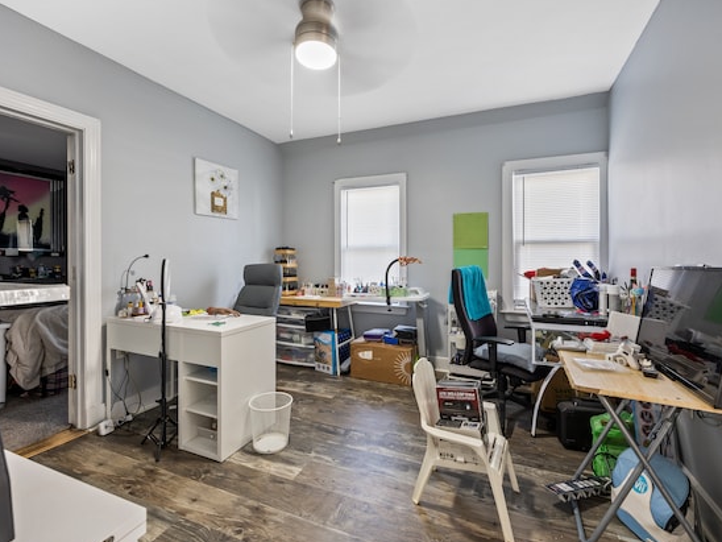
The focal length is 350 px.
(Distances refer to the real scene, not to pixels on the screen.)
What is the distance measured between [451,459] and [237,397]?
4.27 ft

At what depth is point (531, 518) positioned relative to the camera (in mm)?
1662

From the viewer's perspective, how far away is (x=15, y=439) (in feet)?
7.37

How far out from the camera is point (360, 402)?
2.95m

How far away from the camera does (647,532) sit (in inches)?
59.0

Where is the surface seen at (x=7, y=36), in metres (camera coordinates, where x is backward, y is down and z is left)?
(-2.00, -1.35, 2.04)

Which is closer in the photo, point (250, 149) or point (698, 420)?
point (698, 420)

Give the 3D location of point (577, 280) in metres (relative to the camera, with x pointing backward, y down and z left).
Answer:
(-2.69, 0.07, -1.64)

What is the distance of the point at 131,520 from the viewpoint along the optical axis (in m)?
0.59

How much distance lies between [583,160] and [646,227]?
1.23 meters

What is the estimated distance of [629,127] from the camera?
2536 millimetres

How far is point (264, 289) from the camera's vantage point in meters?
3.41

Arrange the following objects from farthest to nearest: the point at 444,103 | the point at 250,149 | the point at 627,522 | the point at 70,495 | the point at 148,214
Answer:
the point at 250,149 > the point at 444,103 > the point at 148,214 > the point at 627,522 > the point at 70,495

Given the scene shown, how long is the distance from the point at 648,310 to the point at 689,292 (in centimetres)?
35

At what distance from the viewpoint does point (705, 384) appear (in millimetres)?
1255

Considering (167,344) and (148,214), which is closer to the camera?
(167,344)

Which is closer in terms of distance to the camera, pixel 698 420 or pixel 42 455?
pixel 698 420

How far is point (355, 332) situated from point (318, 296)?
65cm

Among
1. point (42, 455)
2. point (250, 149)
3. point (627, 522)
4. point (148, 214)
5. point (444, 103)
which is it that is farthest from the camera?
point (250, 149)

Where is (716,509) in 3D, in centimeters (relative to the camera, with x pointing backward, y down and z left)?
(-150, 101, -150)

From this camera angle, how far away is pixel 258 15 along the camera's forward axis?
208cm

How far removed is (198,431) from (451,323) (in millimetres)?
2332

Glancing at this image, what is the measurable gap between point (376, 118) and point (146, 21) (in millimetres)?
2135
